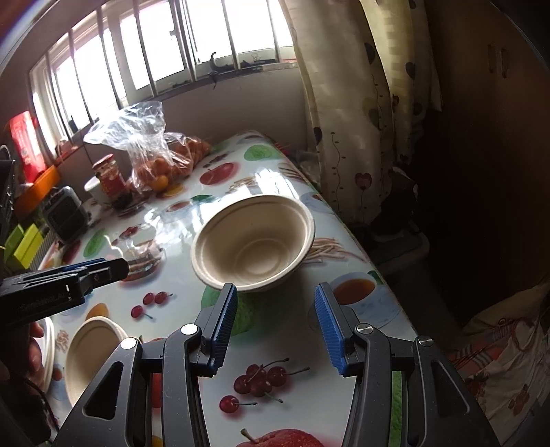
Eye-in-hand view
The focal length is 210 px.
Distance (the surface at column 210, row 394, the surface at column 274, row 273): 146 mm
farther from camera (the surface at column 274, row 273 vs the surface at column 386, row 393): The surface at column 274, row 273
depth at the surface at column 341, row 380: 140 mm
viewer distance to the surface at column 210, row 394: 147 mm
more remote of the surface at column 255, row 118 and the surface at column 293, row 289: The surface at column 255, row 118
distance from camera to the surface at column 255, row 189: 356 mm
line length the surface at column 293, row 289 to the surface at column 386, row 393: 172 mm
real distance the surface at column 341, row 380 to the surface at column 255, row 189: 306 mm
